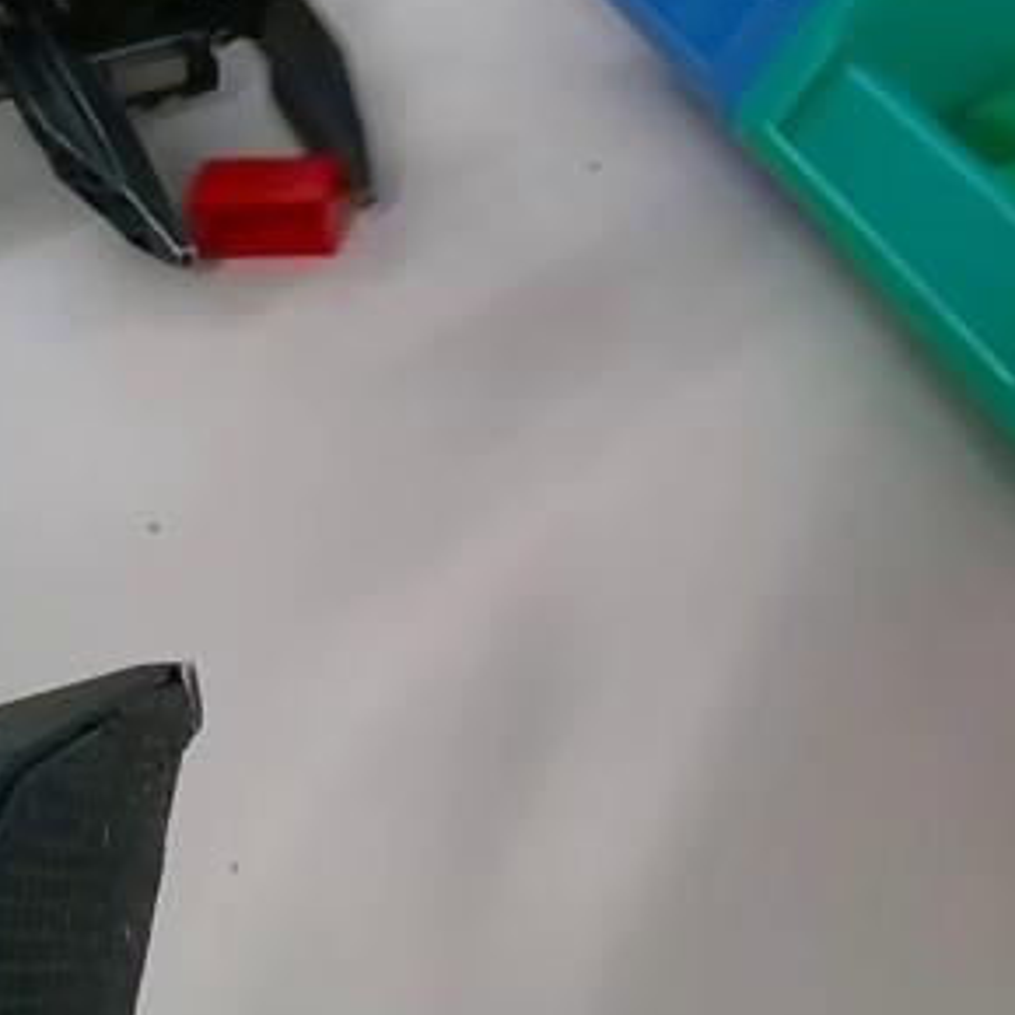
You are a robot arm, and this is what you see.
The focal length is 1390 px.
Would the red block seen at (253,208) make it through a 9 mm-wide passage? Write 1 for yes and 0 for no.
0
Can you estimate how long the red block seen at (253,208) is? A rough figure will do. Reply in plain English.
The longest measurement of the red block seen at (253,208) is around 34 mm.
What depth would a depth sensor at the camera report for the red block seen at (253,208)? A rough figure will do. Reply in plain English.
The red block seen at (253,208) sits 301 mm from the camera.
